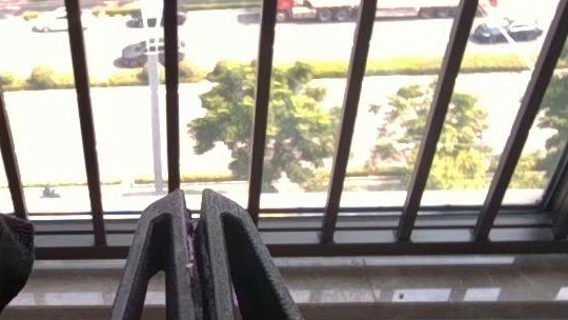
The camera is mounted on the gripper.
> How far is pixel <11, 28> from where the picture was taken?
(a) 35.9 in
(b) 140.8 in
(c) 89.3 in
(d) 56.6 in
a
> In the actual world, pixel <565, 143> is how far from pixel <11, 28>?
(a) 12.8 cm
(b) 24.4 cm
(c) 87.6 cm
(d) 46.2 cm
c
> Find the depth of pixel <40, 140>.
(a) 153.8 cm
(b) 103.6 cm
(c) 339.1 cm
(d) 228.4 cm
b
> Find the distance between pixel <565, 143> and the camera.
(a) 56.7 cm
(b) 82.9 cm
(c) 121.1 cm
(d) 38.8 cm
c
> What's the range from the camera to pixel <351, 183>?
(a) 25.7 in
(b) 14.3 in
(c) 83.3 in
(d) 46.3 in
d
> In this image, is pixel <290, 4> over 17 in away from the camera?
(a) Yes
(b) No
a
